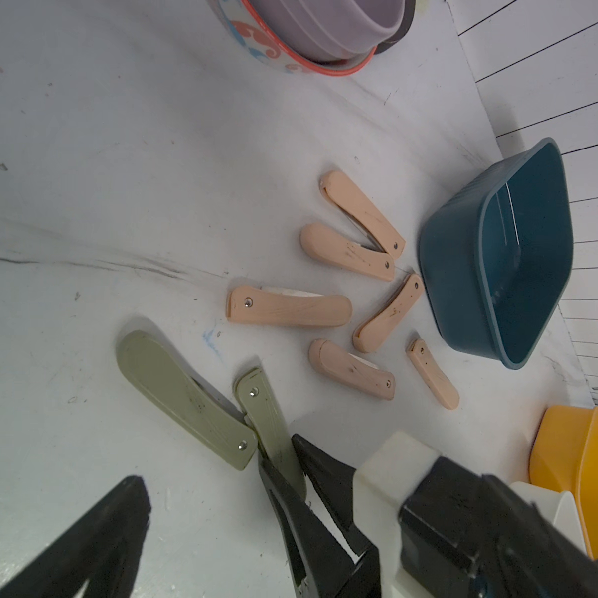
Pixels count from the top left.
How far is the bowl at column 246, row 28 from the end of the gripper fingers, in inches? Around 7.6 inches to the bowl at column 246, row 28.
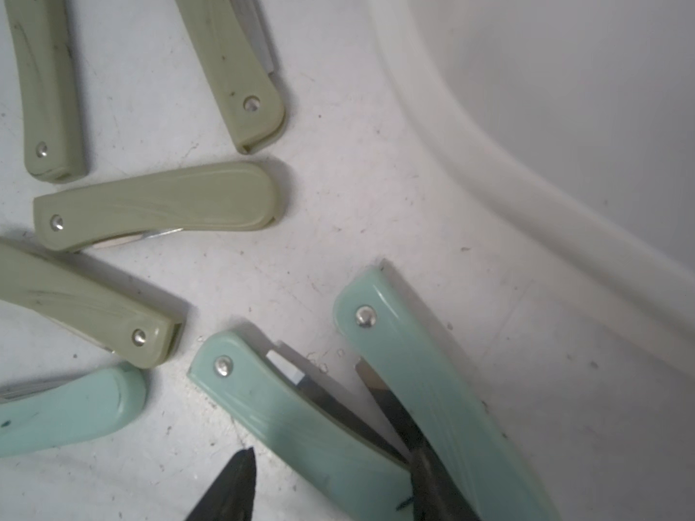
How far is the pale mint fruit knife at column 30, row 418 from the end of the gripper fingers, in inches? Around 4.5 inches to the pale mint fruit knife at column 30, row 418.
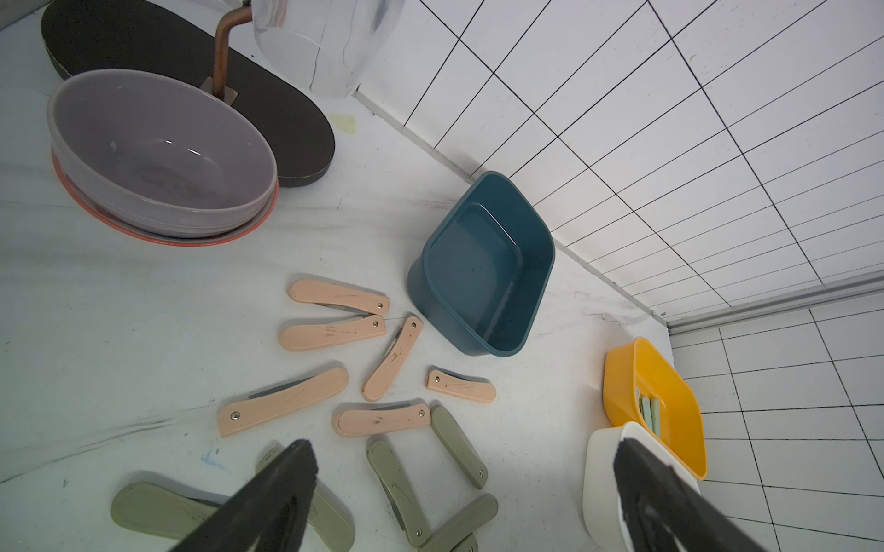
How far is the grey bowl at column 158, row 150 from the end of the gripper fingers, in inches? Around 11.8 inches to the grey bowl at column 158, row 150.
